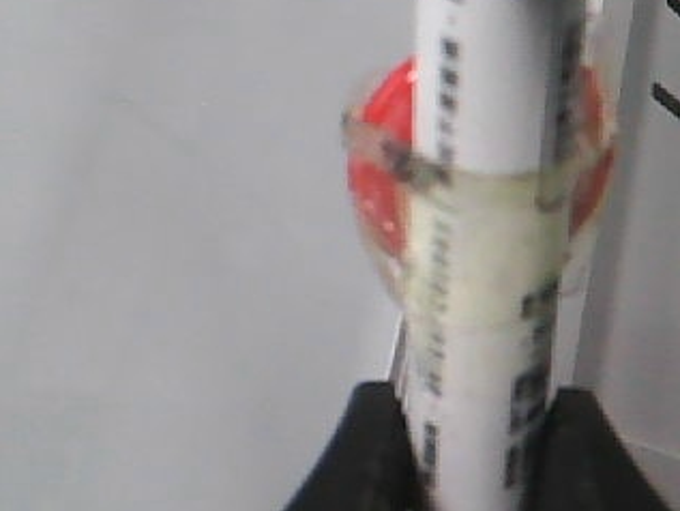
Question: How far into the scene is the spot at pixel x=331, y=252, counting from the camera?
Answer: 10.5 in.

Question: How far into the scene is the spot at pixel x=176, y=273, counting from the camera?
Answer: 9.4 in.

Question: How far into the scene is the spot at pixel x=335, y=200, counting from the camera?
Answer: 10.6 in.

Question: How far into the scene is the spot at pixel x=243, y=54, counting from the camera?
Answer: 9.9 in.

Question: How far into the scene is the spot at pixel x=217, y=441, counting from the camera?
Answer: 9.6 in.

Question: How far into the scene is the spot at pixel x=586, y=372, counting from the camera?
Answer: 13.2 in.

